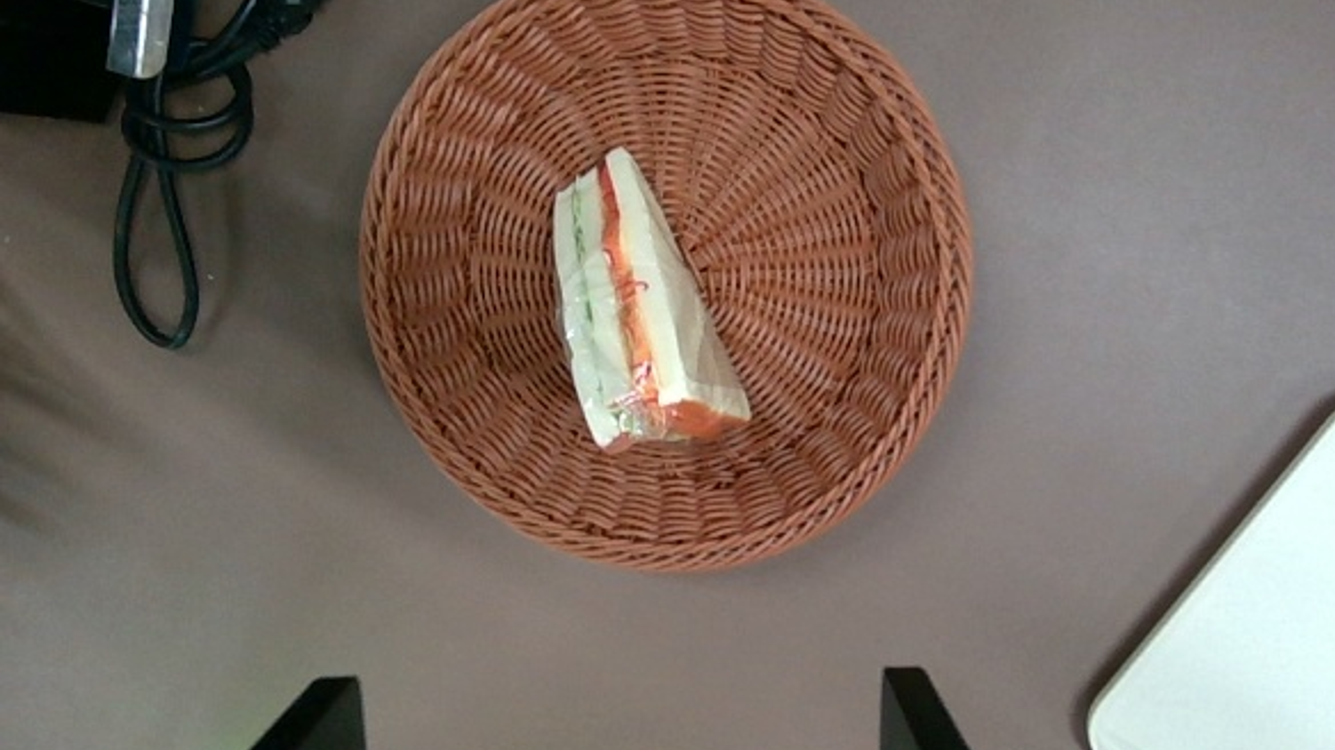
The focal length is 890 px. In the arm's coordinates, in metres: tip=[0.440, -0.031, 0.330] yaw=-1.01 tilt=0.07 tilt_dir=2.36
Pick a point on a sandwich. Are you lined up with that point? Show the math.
Sandwich: at (634, 307)
Where the gripper would land: (750, 384)
Error right in the image ≈ -0.046 m
Error up in the image ≈ 0.048 m
Image right, in the arm's axes = (cos(yaw), sin(yaw)) = (cos(-1.01), sin(-1.01)) = (0.532, -0.847)
Image up, in the arm's axes = (-sin(yaw), cos(yaw)) = (0.847, 0.532)
Move = error right × image right + error up × image up = -0.046 × (0.532, -0.847) + 0.048 × (0.847, 0.532) = (0.016, 0.064) m
Goal = tip + move = (0.440, -0.031) + (0.016, 0.064) = (0.456, 0.033) m
Length of the move = √(0.016² + 0.064²) = 0.066 m
Lined up (within 0.02 m)? 0.066 ≥ 0.02, so no
